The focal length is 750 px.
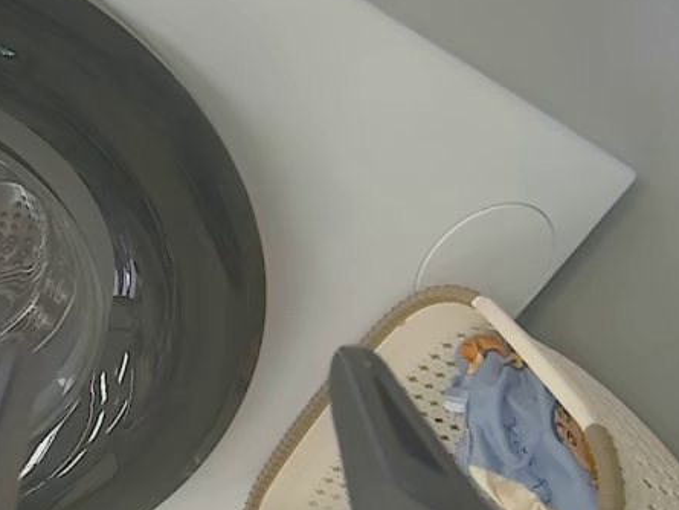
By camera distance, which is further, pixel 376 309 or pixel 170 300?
pixel 376 309

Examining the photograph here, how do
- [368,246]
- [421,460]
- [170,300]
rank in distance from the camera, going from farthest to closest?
[368,246]
[170,300]
[421,460]

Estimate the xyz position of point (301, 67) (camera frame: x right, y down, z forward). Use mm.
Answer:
(-24, -108, 449)

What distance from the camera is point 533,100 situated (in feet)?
2.418

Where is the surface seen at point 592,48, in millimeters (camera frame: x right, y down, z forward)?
(204, -173, 705)

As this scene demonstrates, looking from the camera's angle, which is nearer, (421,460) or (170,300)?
(421,460)

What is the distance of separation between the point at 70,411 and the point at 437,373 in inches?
10.74

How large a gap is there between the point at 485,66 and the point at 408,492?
29.94 inches

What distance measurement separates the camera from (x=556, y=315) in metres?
0.630

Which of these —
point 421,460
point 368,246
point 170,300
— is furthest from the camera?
point 368,246

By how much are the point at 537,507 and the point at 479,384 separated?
0.260 ft

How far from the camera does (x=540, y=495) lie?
0.464 m

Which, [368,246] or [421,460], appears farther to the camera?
[368,246]

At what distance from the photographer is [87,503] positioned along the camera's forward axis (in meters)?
0.511

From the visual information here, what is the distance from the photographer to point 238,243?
43.3 cm

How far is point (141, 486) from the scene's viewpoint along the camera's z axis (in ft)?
1.694

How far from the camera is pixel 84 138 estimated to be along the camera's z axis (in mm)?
379

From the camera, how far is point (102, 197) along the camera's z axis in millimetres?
408

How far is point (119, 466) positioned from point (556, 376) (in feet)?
0.940

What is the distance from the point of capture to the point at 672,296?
568 mm

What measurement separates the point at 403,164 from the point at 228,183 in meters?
0.142

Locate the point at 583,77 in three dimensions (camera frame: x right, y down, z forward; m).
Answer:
(0.196, -0.148, 0.701)

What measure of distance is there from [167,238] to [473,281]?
0.834 ft
